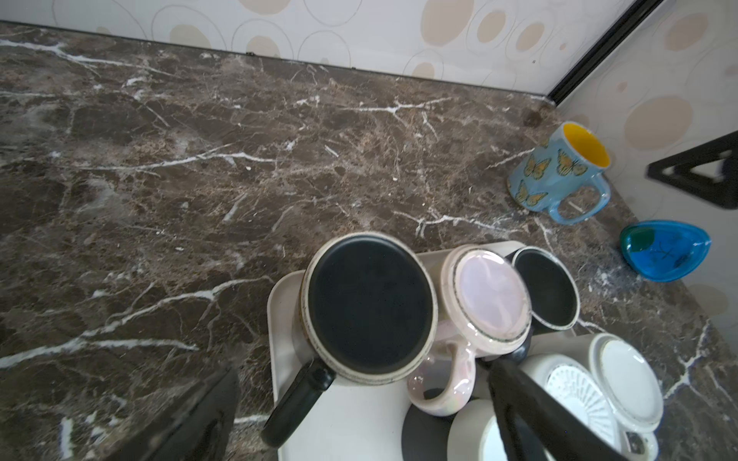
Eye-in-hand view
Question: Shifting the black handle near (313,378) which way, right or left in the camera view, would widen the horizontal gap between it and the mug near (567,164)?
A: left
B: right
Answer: A

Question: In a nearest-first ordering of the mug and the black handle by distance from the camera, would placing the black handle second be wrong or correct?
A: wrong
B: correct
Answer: A

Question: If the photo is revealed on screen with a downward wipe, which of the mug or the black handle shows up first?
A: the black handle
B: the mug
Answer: B

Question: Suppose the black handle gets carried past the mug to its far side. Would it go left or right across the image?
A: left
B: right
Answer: B

